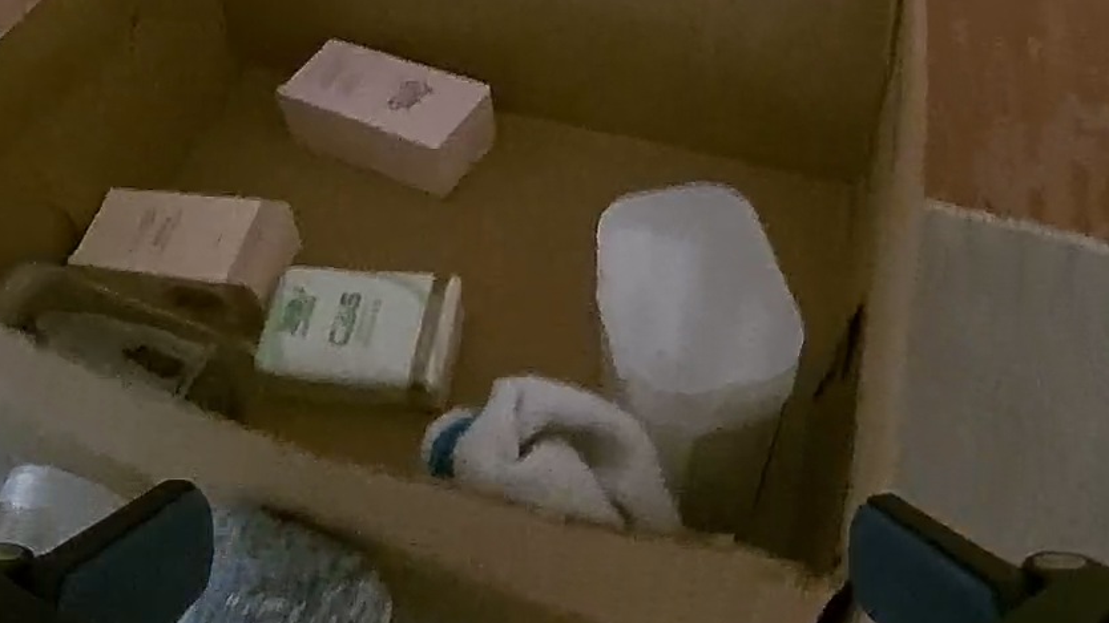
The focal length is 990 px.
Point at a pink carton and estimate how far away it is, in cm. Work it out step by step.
Position in the image: (386, 113)
Edges: (286, 82), (490, 150)
Apparent size = √((490 − 286)² + (150 − 82)²) = 215 px
True size ≈ 8.7 cm
Distance from the camera = focal length × true size ÷ apparent size = 990 × 8.7 ÷ 215 = 40.1 cm
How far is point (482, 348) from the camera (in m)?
0.334
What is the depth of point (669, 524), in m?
0.229
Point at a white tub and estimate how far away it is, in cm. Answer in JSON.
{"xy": [696, 312], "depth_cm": 23.9}
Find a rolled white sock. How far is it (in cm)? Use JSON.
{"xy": [556, 448], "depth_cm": 23.0}
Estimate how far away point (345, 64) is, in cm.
39.1
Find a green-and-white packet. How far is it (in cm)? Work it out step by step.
Position in the image: (363, 326)
Edges: (264, 326), (459, 339)
Apparent size = √((459 − 264)² + (339 − 326)²) = 195 px
True size ≈ 6.5 cm
Distance from the camera = focal length × true size ÷ apparent size = 990 × 6.5 ÷ 195 = 33.0 cm
